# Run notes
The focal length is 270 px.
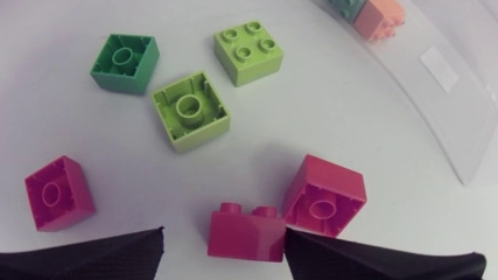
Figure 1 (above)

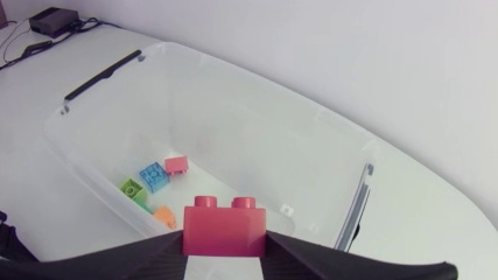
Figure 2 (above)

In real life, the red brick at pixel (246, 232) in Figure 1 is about 3.2 cm long.
